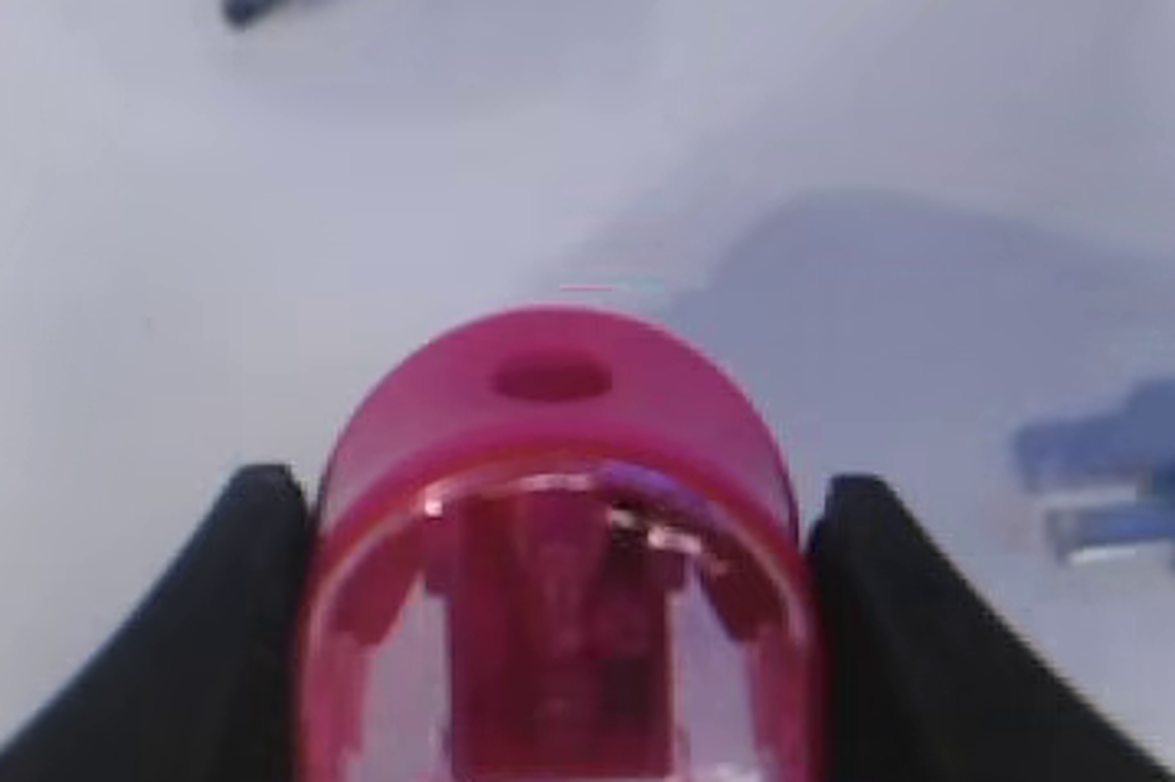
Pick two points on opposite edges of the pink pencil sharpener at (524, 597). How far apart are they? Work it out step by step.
Physical span ≈ 3.1 cm
Edges: (309, 597), (810, 597)
Span in the image = 810 - 309 = 501 px
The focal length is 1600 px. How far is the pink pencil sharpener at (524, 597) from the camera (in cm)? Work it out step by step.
Distance = focal length · physical span / span in the image = 1600 · 3.1 / 501 = 9.9 cm
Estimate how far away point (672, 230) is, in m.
0.15
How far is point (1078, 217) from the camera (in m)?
0.15
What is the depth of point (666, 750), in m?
0.10
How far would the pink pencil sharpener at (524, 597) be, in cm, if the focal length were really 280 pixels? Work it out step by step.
Distance = focal length · physical span / span in the image = 280 · 3.1 / 501 = 1.7 cm
